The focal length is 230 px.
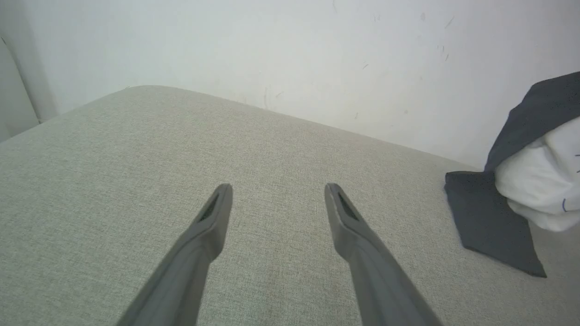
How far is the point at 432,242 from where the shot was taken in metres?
0.26

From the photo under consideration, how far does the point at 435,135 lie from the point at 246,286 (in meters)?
0.68

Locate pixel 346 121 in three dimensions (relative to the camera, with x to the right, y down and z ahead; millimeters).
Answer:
(163, -120, 665)

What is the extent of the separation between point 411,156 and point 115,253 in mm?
462

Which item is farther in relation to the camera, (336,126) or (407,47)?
(336,126)

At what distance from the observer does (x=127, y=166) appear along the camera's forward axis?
0.838 ft

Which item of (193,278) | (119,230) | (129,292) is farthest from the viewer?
(119,230)

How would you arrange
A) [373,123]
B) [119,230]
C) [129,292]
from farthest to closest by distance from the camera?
[373,123]
[119,230]
[129,292]

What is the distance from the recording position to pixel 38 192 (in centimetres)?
21.1

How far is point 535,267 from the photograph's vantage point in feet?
0.84

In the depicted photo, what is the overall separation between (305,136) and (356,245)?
33.5 cm

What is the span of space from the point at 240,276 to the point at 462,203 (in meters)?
0.31

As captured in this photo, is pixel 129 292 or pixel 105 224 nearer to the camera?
pixel 129 292

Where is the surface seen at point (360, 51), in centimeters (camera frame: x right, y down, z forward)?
(17.4, -27.6, 55.8)

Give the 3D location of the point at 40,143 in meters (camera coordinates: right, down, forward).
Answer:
(-0.313, -0.025, 0.267)

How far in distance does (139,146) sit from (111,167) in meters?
0.05

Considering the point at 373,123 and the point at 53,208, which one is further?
the point at 373,123

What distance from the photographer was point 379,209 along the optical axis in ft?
0.92

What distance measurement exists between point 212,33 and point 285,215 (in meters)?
0.54

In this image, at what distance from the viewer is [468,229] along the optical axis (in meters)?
0.28

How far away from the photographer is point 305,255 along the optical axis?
216mm

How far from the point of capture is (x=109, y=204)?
21.5 cm

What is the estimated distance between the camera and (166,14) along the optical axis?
1.824ft
